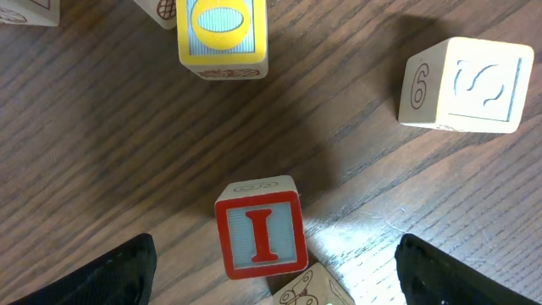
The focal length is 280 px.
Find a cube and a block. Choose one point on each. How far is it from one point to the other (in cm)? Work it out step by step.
Cube: pixel (221, 24), depth ~ 9.0 cm
Block: pixel (466, 83), depth ~ 9.3 cm
Offset across the image ~ 8.5 cm
Depth offset = 9.3 - 9.0 = 0.3 cm
Straight-line distance = sqrt(offset across the image**2 + depth offset**2) = sqrt(8.5**2 + 0.3**2) = 8.5 cm
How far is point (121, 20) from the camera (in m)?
0.119
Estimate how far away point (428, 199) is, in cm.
12.8
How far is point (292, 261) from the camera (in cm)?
9.7
